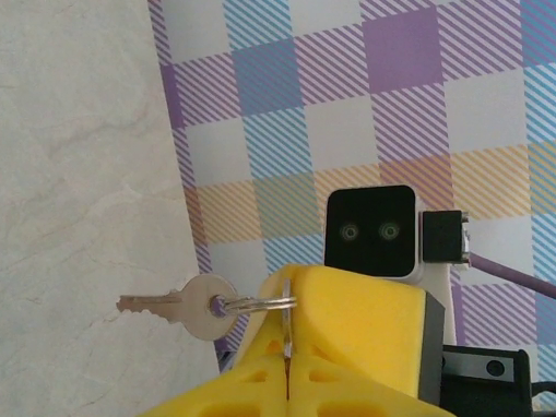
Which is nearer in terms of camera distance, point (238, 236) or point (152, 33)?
point (152, 33)

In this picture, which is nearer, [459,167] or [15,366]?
[15,366]

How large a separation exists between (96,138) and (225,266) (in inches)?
11.78

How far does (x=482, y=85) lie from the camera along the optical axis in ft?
1.678

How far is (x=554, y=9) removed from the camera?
1.561 feet

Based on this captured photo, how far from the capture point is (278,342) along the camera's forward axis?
0.097 metres

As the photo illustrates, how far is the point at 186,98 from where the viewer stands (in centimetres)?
62.1

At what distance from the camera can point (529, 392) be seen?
14.2 centimetres

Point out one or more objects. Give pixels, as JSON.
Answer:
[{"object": "key", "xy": [190, 306]}]

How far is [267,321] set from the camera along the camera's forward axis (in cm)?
9.8

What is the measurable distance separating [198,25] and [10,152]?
13.93 inches

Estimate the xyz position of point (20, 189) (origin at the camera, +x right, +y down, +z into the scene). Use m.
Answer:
(-0.199, -0.015, 0.332)

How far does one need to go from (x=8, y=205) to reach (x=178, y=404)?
12.39 inches

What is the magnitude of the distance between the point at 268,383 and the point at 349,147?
0.518 metres

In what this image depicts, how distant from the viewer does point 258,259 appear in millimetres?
638

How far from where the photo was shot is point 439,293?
0.606 feet

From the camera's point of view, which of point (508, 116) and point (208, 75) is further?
point (208, 75)

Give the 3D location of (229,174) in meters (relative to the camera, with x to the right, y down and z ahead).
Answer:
(-0.069, -0.050, 0.625)
